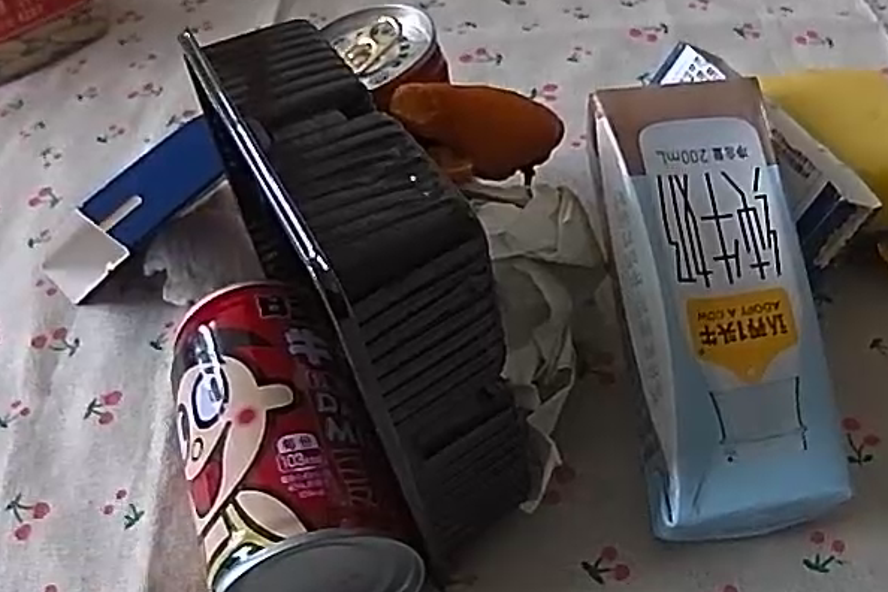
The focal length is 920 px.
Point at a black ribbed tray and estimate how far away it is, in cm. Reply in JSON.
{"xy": [349, 213], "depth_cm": 16.2}
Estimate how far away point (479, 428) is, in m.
0.202
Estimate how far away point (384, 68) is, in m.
0.251
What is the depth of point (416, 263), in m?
0.160
